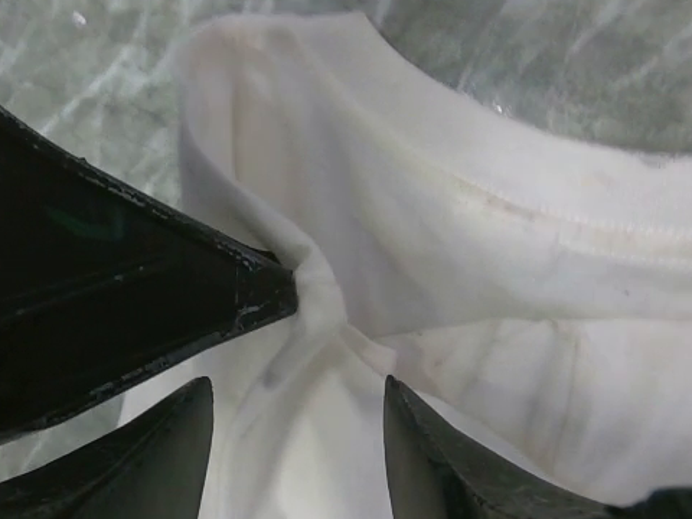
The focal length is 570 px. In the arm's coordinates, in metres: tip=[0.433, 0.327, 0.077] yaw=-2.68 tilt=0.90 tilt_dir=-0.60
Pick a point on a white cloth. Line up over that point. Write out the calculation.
White cloth: pixel (565, 289)
Where the gripper would land: (377, 362)
Offset right in the picture ~ 0.057 m
Offset up in the picture ~ 0.027 m
Picture right, in the arm's axes = (cos(yaw), sin(yaw)) = (cos(-2.68), sin(-2.68)) = (-0.895, -0.445)
Picture up, in the arm's axes = (-sin(yaw), cos(yaw)) = (0.445, -0.895)
Move = offset right * picture right + offset up * picture up = 0.057 * (-0.895, -0.445) + 0.027 * (0.445, -0.895) = (-0.039, -0.050) m
New position = tip + move = (0.433, 0.327) + (-0.039, -0.050) = (0.394, 0.277) m
Length of the move = sqrt((-0.039)**2 + (-0.050)**2) = 0.063 m
Lined up already (within 0.02 m)? 0.063 >= 0.02, so no
